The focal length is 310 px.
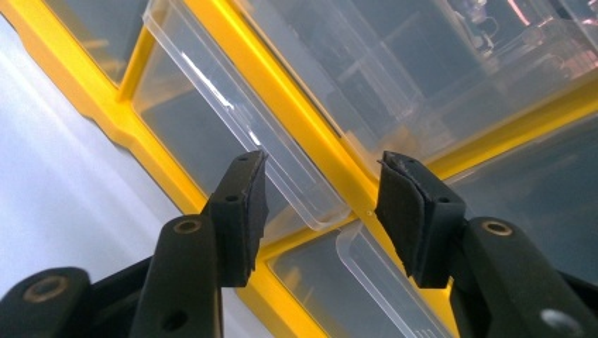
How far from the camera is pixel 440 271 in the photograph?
78 millimetres

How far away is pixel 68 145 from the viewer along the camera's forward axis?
0.170 metres

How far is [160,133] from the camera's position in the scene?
0.171 metres

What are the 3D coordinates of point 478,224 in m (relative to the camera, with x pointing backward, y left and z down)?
(-0.069, -0.041, 0.013)

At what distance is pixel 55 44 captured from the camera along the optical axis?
0.164m

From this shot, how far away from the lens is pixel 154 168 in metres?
0.175

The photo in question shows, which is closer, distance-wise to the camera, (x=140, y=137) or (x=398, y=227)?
(x=398, y=227)

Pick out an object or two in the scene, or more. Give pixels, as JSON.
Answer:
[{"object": "clear drawers", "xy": [233, 120]}]

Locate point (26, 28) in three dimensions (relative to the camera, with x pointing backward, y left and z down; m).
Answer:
(-0.163, 0.146, -0.075)

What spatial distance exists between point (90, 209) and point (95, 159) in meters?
0.030

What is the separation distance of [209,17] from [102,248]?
12.8cm

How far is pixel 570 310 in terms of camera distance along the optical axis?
0.048 metres

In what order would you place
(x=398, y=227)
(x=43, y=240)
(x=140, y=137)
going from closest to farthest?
(x=398, y=227) → (x=43, y=240) → (x=140, y=137)

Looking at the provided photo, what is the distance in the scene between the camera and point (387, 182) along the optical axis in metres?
0.093

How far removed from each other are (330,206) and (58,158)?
14.9 cm

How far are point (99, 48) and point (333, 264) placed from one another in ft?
0.546

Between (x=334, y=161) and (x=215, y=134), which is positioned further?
(x=215, y=134)

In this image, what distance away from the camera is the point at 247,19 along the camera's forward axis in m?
0.115
